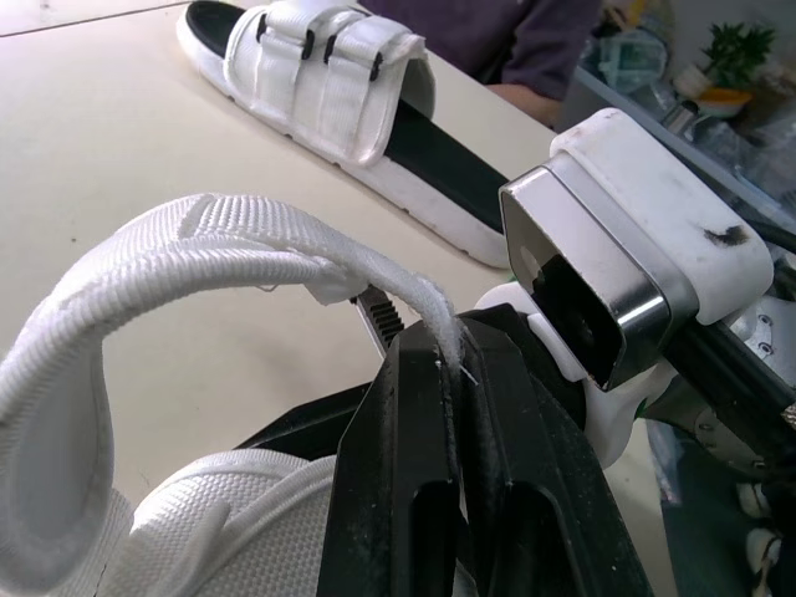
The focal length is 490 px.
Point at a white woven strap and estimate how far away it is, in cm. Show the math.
Position in the image: (302, 59)
Edges: (228, 40), (397, 104)
Apparent size = √((397 − 228)² + (104 − 40)²) = 181 px
Physical size ≈ 10.5 cm
Depth = focal length × physical size ÷ apparent size = 490 × 10.5 ÷ 181 = 28.4 cm
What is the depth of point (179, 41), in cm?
32.5
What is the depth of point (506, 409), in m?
0.065
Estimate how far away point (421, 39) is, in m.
0.279
